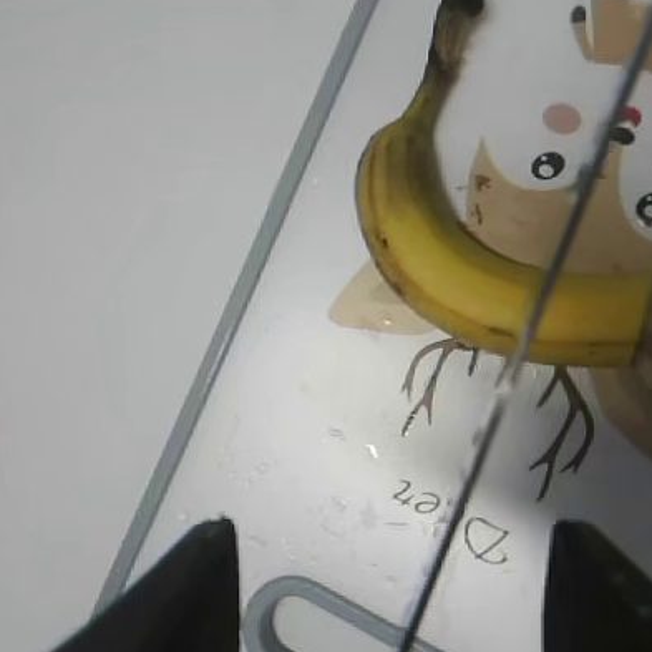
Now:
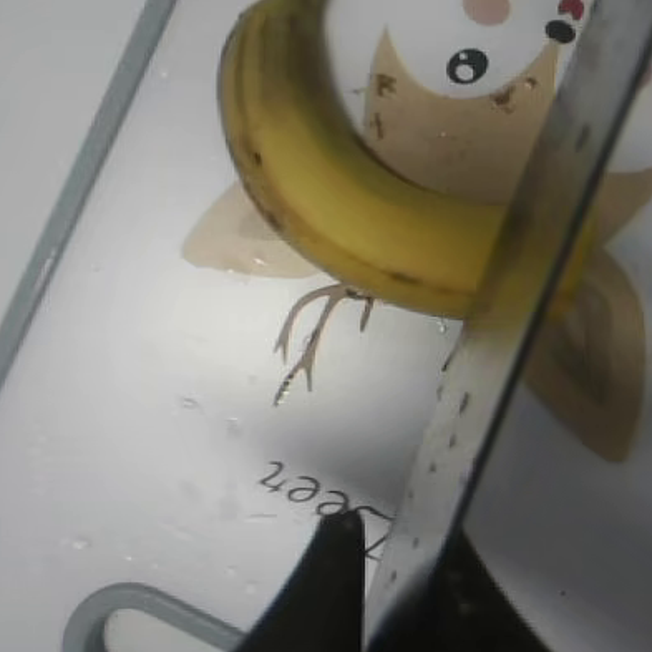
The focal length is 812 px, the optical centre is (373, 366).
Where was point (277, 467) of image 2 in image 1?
[406, 484]
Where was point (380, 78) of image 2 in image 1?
[478, 178]
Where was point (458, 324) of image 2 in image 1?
[549, 369]
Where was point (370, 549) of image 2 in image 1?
[483, 554]
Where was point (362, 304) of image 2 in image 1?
[470, 354]
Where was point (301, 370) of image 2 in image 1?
[422, 407]
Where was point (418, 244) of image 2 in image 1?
[510, 306]
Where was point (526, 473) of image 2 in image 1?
[610, 489]
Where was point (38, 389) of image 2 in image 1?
[224, 424]
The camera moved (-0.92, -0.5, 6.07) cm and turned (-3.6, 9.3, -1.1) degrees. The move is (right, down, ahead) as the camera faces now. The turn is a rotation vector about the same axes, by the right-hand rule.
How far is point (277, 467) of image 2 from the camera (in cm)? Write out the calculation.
Same point in image 1: (406, 484)
Lens distortion: small
Without the rotation = (406, 484) rotated by (3.6, -9.3, 1.1) degrees = (272, 432)
Shift in y = 432 - 467 = -35 px
Pixels from centre = 432 - 366 = 66 px
Depth = (focal length * move down - pixels from centre * move ahead) / shift = (812 * (-0.5) - 66 * 6.07) / (-35) = (-406 - 400.62) / (-35) = -806.62 / (-35) = 23.0 cm
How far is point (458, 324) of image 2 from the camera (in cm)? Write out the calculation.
Same point in image 1: (549, 369)
Lens distortion: small
Without the rotation = (549, 369) rotated by (3.6, -9.3, 1.1) degrees = (415, 320)
Shift in x = 415 - 458 = -43 px
Pixels from centre = 415 - 373 = 42 px
Depth = (focal length * move right - pixels from centre * move ahead) / shift = (812 * (-0.92) - 42 * 6.07) / (-43) = (-747.04 - 254.94) / (-43) = -1001.98 / (-43) = 23.3 cm
